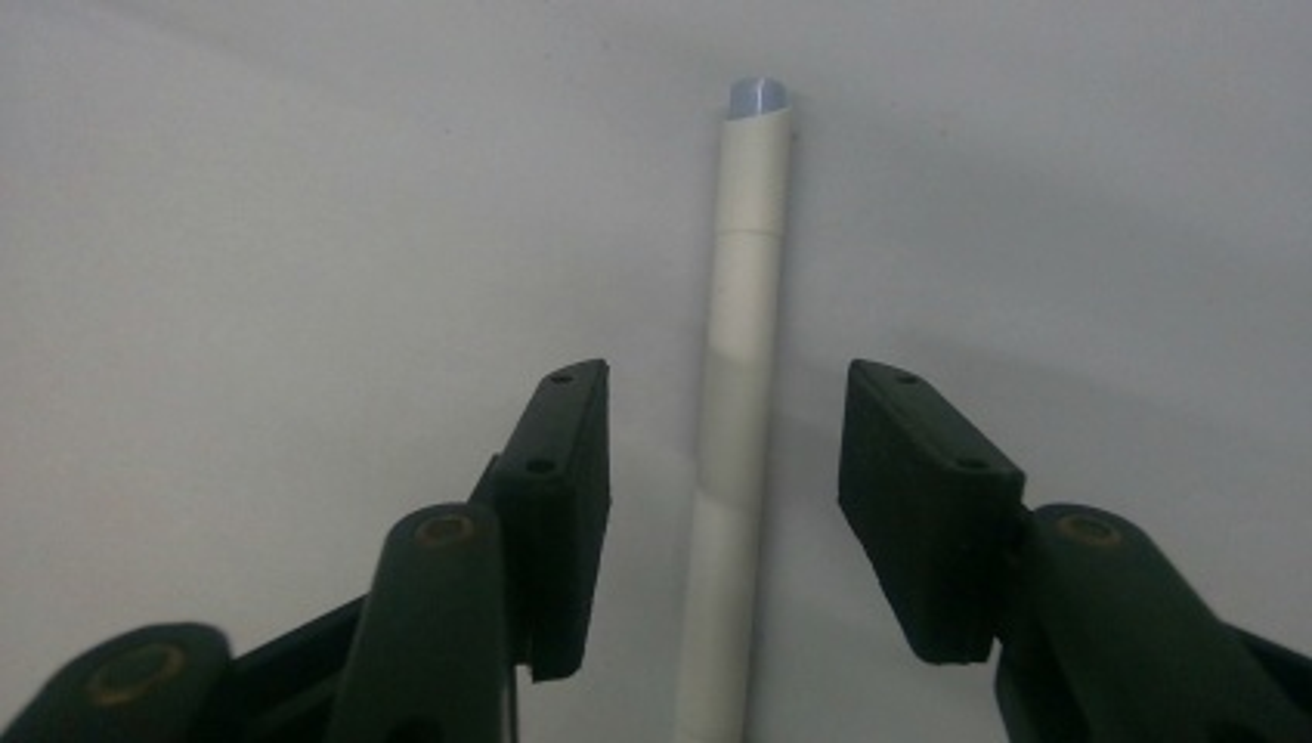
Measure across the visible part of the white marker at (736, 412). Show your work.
Real size ≈ 1.3 cm
Edge pixels: (701, 409), (769, 415)
Size in pixels = √((769 − 701)² + (415 − 409)²) = 68 px
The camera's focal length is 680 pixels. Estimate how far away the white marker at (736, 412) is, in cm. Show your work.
Distance from the camera = focal length × real size ÷ size in pixels = 680 × 1.3 ÷ 68 = 13.0 cm
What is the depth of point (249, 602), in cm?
13.8
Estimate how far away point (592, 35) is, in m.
0.13
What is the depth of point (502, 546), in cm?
6.7
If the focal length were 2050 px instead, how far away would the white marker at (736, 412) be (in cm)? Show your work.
Distance from the camera = focal length × real size ÷ size in pixels = 2050 × 1.3 ÷ 68 = 39.2 cm
